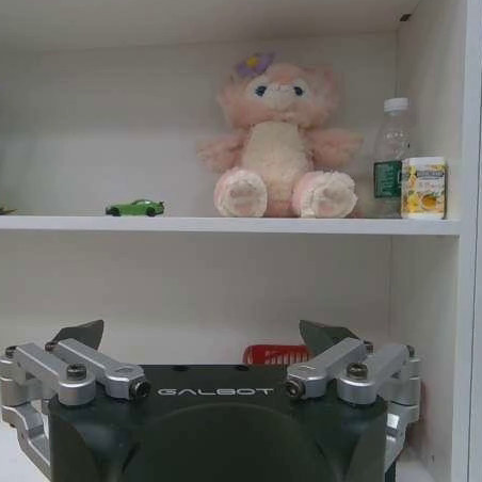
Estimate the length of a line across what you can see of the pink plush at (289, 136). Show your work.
Actual size ~ 20.6 cm
Opposite edges: (223, 135), (361, 138)
Size in the image = sqrt((361 - 223)**2 + (138 - 135)**2) = 138 px
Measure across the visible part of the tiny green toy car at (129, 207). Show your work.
Actual size ~ 7.8 cm
Opposite edges: (107, 207), (163, 207)
Size in the image = 163 - 107 = 56 px
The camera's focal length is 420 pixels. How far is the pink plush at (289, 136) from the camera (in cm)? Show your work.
Distance from the camera = focal length * actual size / size in the image = 420 * 20.6 / 138 = 62.7 cm
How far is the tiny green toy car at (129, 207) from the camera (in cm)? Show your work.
Distance from the camera = focal length * actual size / size in the image = 420 * 7.8 / 56 = 58.5 cm
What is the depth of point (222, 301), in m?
0.784
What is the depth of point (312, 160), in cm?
64.7
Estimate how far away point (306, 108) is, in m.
0.641
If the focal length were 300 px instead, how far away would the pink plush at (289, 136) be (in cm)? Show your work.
Distance from the camera = focal length * actual size / size in the image = 300 * 20.6 / 138 = 44.8 cm
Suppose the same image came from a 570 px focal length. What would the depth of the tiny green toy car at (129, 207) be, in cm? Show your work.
Distance from the camera = focal length * actual size / size in the image = 570 * 7.8 / 56 = 79.4 cm
